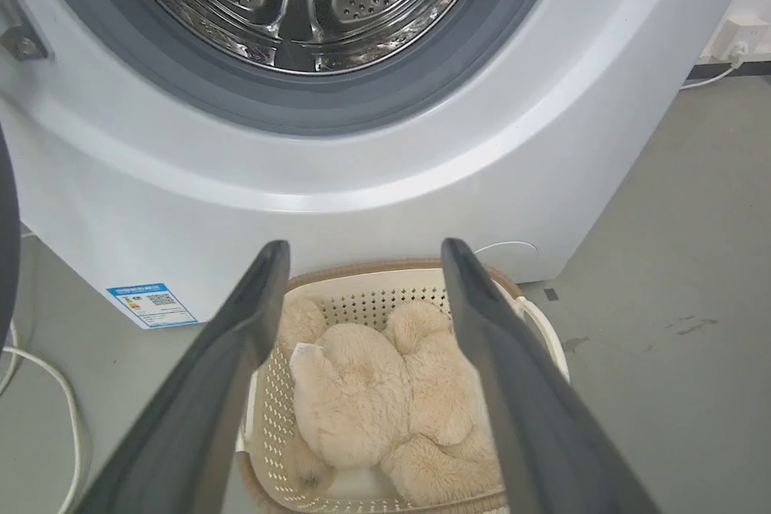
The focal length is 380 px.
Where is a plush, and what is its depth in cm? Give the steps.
Location: (349, 369)
Edges: (294, 401), (408, 390)
Size in the image = √((408 − 294)² + (401 − 390)²) = 115 px
Real size ≈ 11.4 cm
Depth = focal length × real size ÷ size in the image = 380 × 11.4 ÷ 115 = 37.7 cm
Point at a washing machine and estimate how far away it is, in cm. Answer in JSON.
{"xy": [359, 109], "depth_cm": 32.0}
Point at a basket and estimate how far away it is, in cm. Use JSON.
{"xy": [359, 292], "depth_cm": 46.4}
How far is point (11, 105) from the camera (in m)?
0.260
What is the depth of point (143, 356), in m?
0.534
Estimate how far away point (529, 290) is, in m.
0.583
